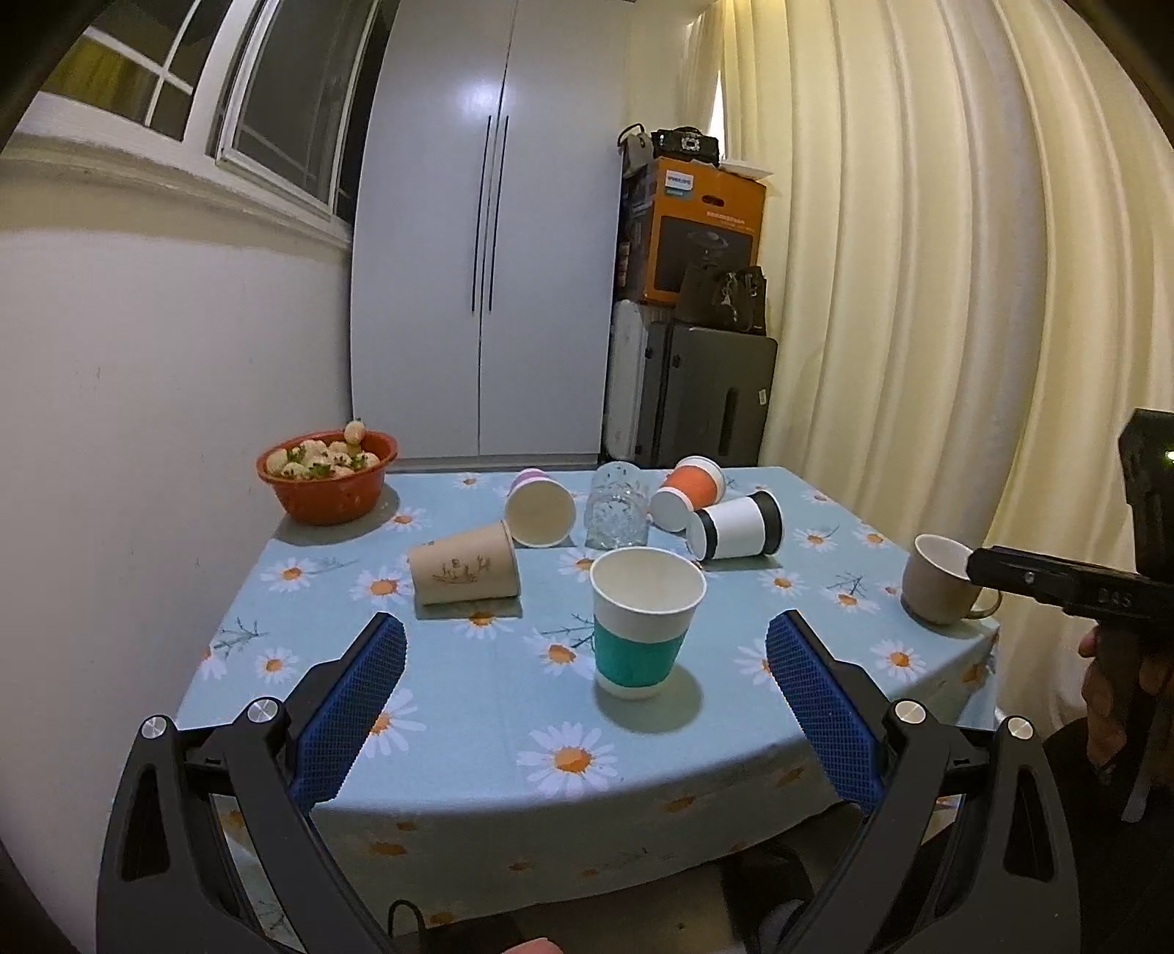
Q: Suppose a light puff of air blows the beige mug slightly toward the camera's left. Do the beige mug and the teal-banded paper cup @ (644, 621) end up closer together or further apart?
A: closer together
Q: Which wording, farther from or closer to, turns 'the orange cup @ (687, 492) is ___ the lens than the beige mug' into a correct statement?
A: farther from
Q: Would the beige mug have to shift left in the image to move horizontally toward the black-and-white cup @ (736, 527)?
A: yes
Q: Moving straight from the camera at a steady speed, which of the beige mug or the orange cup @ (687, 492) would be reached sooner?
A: the beige mug
